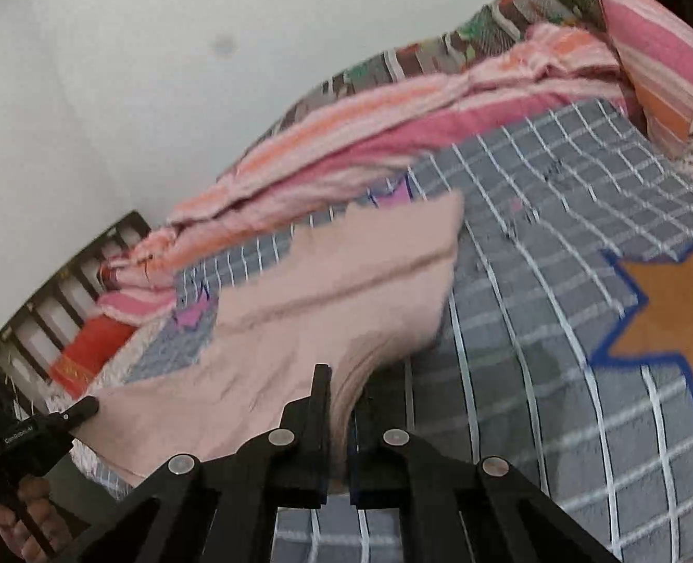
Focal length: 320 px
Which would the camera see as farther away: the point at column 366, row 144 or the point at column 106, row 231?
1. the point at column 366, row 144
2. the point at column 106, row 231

2

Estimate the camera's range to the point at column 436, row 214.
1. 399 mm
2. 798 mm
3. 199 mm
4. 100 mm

1

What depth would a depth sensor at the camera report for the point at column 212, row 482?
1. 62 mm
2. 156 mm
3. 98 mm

1

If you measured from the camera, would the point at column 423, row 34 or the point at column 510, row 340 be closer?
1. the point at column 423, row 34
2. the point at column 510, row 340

2

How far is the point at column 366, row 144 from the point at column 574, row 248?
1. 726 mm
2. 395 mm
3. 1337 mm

2

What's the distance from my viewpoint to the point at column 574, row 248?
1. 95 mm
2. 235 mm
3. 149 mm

2

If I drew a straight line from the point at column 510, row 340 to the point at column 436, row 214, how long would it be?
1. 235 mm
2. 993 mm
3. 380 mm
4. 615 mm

1

